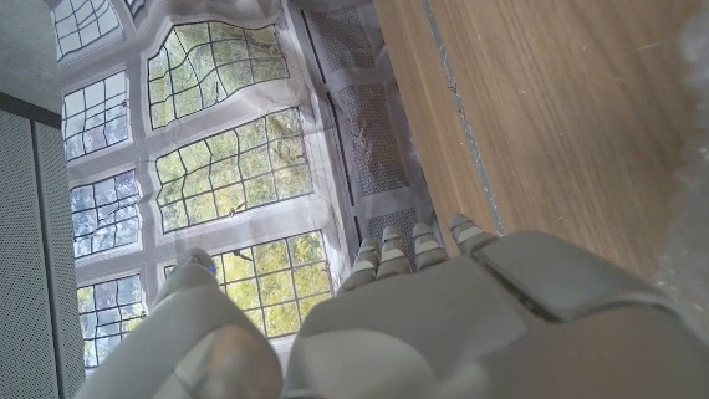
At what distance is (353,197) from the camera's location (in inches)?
20.37

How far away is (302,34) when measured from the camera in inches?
23.63

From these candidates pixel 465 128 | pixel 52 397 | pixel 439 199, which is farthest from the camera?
pixel 52 397

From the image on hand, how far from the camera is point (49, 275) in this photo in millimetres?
1104

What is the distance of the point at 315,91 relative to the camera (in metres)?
0.551

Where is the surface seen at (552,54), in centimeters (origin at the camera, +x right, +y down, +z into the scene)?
(11.1, -7.5, 16.4)

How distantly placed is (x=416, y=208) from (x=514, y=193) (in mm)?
294

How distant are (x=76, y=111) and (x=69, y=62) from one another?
5.20 inches

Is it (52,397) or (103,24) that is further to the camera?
(52,397)

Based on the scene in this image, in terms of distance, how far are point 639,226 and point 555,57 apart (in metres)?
0.091

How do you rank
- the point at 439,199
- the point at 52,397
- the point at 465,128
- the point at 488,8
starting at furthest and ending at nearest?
the point at 52,397
the point at 439,199
the point at 465,128
the point at 488,8

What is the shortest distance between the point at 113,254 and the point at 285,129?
18.15 inches

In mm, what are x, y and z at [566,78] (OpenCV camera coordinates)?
(115, -60, 158)

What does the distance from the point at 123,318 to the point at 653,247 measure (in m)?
0.782

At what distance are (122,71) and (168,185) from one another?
0.299 metres

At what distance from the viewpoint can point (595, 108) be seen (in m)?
0.145

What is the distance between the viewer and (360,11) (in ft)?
2.046

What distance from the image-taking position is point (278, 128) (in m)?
0.530

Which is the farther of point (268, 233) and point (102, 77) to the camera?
point (102, 77)

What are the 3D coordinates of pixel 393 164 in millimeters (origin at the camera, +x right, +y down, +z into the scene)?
(74, -61, 539)

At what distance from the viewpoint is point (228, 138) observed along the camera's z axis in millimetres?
553

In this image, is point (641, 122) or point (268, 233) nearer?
point (641, 122)

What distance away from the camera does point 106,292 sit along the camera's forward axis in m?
0.572
